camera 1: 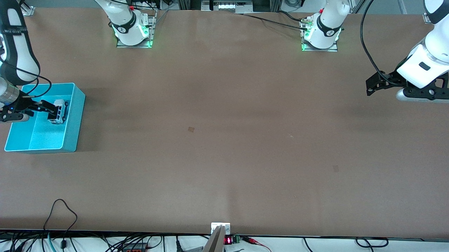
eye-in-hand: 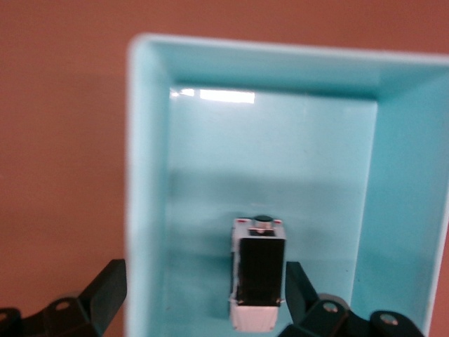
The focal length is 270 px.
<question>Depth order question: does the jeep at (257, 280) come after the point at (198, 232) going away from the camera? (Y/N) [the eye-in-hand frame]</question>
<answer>N</answer>
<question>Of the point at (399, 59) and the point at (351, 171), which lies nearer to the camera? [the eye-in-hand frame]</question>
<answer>the point at (399, 59)</answer>
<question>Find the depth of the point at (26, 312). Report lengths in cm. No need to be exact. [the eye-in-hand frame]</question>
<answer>around 31 centimeters</answer>
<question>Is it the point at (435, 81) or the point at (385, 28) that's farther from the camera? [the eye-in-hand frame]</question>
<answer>the point at (385, 28)</answer>
